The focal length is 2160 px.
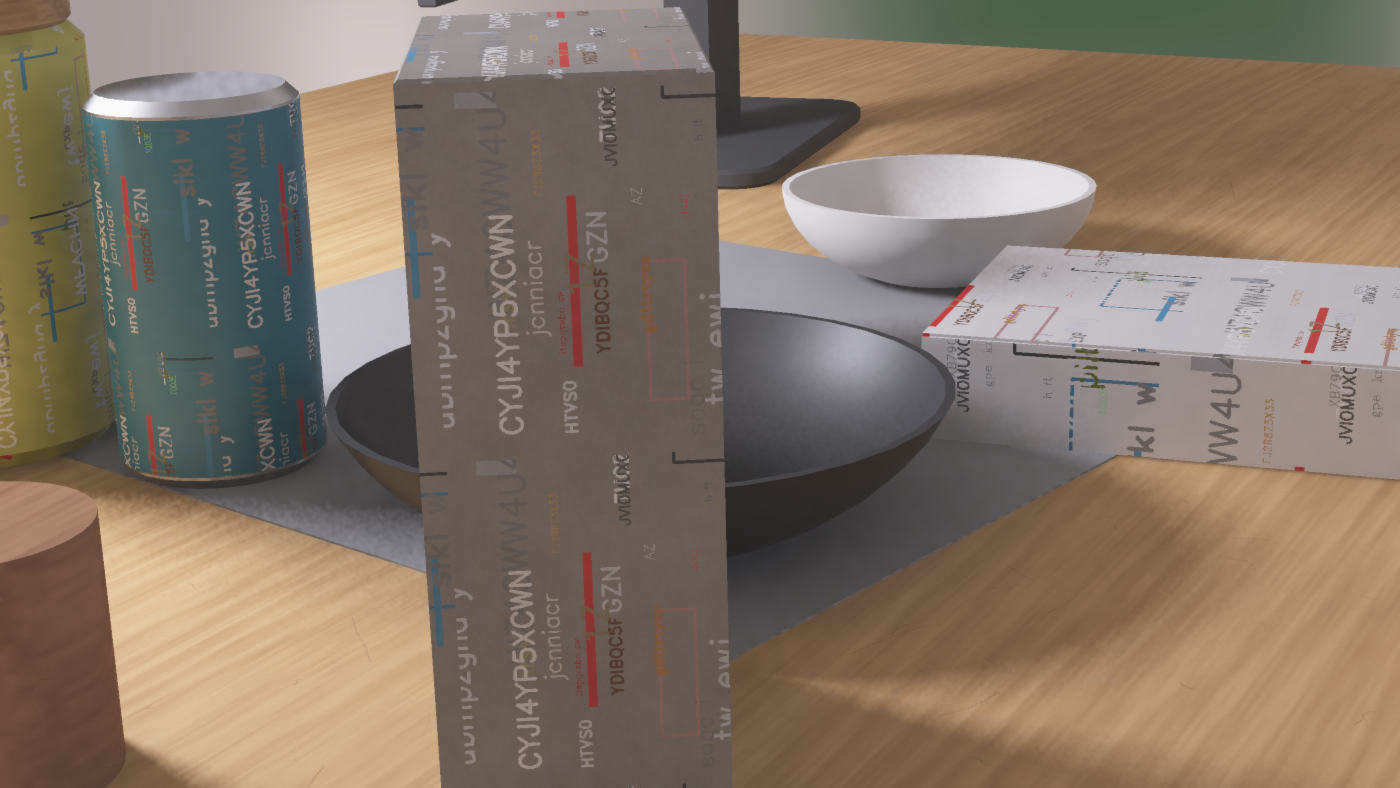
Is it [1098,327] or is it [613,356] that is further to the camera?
[1098,327]

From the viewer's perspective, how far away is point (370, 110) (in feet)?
4.428

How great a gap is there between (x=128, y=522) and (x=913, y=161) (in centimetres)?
43.7

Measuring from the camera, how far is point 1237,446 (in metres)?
0.672

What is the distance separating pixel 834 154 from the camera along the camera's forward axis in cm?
117.4

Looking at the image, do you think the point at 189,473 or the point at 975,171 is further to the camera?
the point at 975,171

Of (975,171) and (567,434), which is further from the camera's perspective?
(975,171)

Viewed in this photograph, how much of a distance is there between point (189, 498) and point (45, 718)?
0.675 feet

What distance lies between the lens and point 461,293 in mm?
415

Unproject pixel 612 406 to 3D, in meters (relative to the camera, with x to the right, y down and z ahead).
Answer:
(-0.017, 0.002, 0.424)

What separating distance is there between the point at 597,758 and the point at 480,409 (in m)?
0.079

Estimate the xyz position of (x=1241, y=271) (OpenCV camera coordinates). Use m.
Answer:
(0.191, -0.043, 0.763)

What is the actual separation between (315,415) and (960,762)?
11.15 inches

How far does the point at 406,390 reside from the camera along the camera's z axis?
2.203ft

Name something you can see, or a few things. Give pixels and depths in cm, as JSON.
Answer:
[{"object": "box", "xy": [568, 395], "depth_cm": 42.2}]

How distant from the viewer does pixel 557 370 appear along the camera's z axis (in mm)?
421

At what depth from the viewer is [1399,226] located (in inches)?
38.51

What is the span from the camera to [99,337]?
2.349 feet
